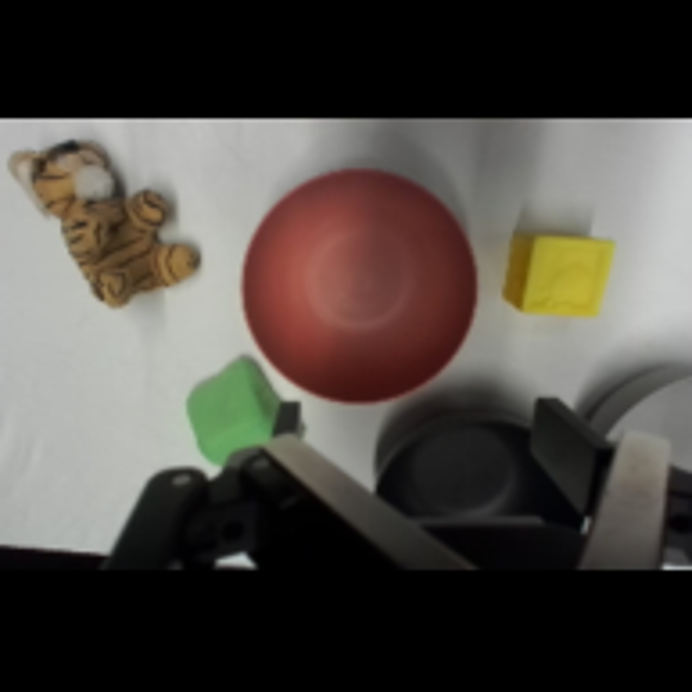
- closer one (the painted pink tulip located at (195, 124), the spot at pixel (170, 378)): not in frame
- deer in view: false
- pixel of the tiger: (105, 220)
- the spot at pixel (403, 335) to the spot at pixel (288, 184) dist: 6.3 inches
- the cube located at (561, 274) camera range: 12.8 inches
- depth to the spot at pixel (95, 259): 12.8 inches
